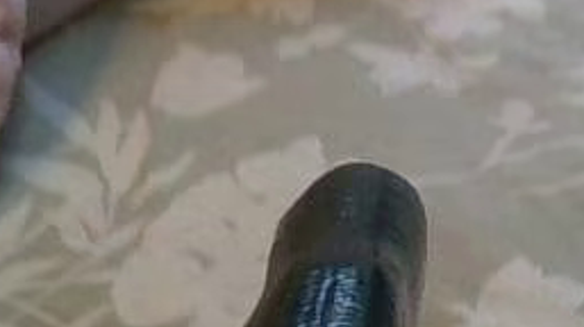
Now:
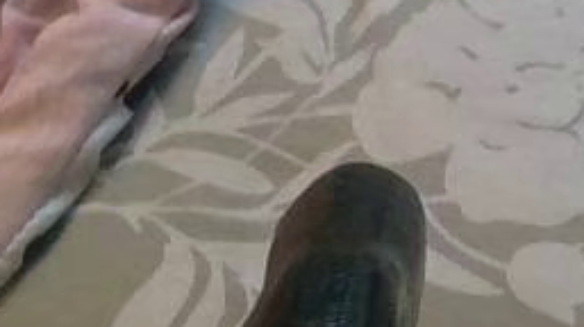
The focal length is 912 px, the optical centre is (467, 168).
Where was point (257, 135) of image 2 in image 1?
[24, 298]
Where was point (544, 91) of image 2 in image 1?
hidden
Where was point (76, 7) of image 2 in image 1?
out of view
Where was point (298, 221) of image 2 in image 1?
on the gripper
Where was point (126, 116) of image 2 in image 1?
out of view
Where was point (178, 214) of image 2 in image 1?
out of view
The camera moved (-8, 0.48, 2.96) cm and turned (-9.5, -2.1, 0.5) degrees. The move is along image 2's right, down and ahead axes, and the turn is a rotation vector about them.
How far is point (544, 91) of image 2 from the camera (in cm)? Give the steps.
Match in image 1: hidden, so can't triangulate
Depth ~ 31.7 cm
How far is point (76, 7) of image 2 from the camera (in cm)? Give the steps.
Match in image 1: out of view, so can't triangulate
Depth ~ 32.5 cm
